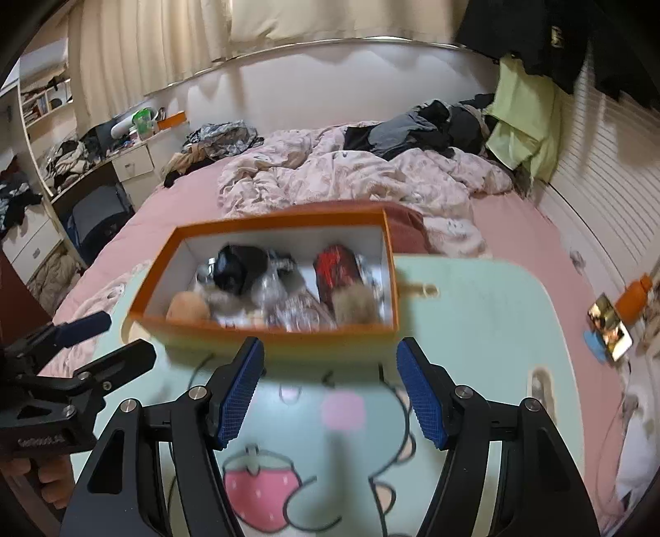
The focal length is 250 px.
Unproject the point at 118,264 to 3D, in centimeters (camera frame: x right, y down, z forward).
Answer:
(-74.7, -4.7, 67.1)

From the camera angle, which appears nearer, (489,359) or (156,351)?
(489,359)

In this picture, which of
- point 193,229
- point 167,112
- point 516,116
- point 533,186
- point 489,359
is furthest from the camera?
point 167,112

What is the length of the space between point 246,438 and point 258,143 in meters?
1.44

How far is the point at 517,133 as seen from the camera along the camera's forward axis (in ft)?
2.03

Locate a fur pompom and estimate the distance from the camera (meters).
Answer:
(357, 303), 0.188 meters

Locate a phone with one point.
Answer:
(613, 334)

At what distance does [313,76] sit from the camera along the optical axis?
3.305 feet

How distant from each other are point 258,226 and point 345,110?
1.21 m

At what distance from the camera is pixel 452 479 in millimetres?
40

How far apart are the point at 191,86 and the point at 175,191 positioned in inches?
29.92

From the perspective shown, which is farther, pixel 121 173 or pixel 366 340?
pixel 121 173

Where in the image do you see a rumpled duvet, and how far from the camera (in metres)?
(342,181), 0.602 metres

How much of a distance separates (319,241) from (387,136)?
86.3cm

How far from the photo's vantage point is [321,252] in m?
0.27

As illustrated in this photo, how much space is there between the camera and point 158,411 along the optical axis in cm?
6.2

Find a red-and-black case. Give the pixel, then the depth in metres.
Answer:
(336, 274), 0.222 metres

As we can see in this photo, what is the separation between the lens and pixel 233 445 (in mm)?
163

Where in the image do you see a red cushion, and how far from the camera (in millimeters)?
[406, 227], 344 millimeters

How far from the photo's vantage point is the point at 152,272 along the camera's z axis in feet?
0.72

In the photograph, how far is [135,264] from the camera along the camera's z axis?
2.141 feet

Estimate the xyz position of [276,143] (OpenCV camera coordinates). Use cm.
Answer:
(-18.8, -48.4, 81.4)
